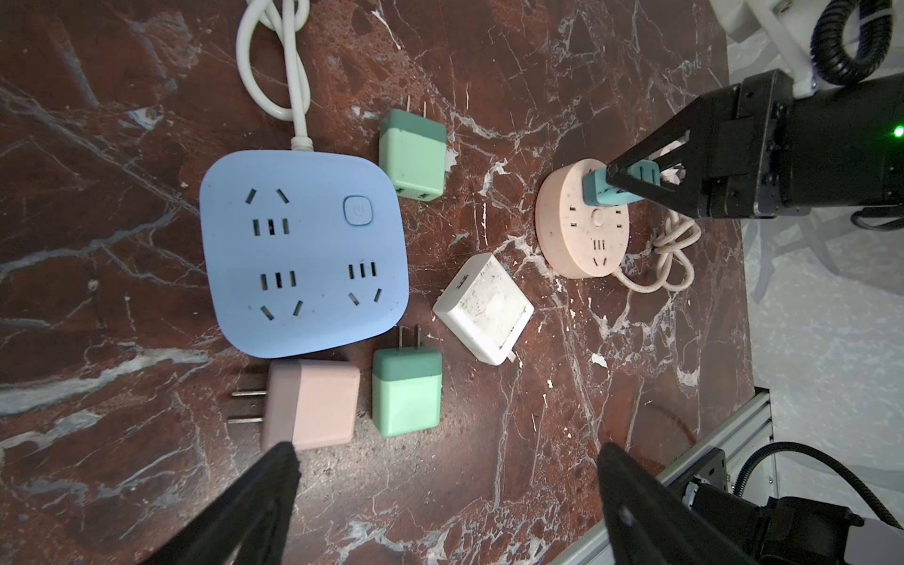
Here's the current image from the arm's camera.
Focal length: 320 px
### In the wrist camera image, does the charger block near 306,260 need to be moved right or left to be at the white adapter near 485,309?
right

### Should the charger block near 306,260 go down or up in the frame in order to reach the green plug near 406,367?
down

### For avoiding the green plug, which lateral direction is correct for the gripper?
right

